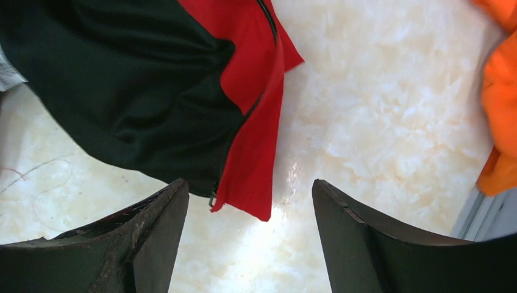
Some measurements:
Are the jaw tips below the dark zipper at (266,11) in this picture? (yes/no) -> Yes
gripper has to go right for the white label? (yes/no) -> No
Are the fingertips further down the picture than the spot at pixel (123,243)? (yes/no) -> No
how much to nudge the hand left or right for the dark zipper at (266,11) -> Right by 1 centimetre
